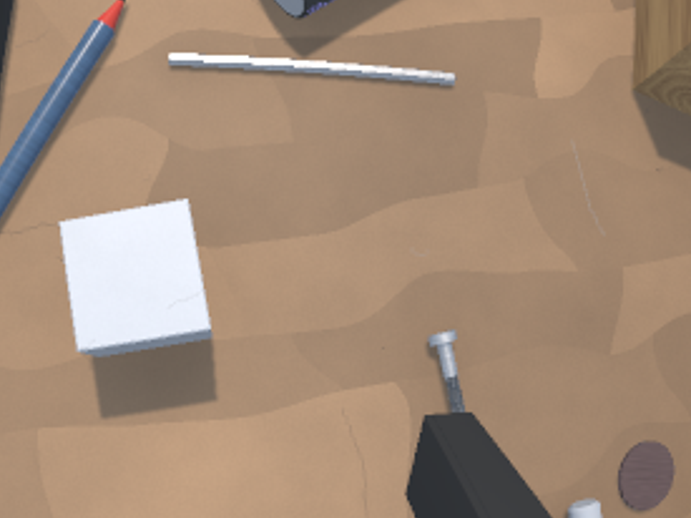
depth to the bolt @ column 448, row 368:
7.3 inches.
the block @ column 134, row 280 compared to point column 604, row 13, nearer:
The block @ column 134, row 280.
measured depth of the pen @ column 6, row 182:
6.7 inches.
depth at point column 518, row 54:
8.3 inches.
